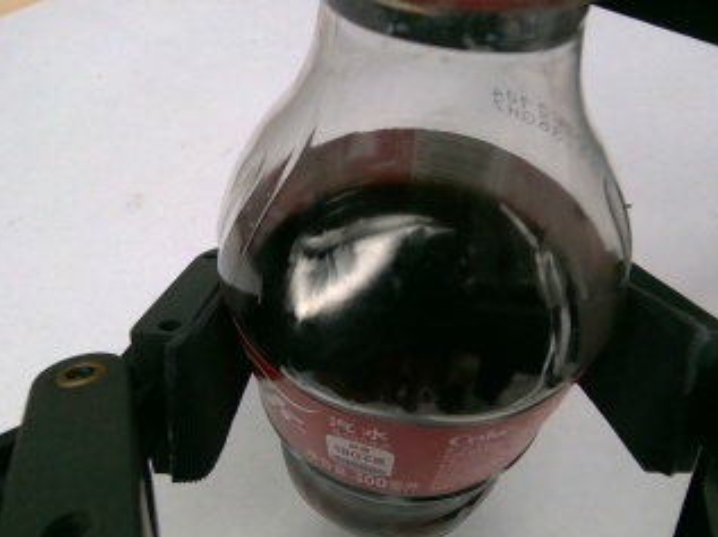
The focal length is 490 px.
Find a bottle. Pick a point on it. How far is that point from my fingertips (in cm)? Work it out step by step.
Where the fingertips would meet: at (413, 304), depth ≈ 11.4 cm
Bottle: at (422, 257), depth ≈ 6.5 cm
Ahead = object depth − fingertip depth = 6.5 − 11.4 = -4.9 cm
Right of the fingertips ≈ -0.3 cm
Down from the fingertips ≈ -0.9 cm
Total distance = √(ahead² + right² + down²) = √((-4.9)² + (-0.3)² + (-0.9)²) = 5.0 cm
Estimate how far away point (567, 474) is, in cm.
18.9
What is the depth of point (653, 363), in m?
0.082
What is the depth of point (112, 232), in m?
0.243
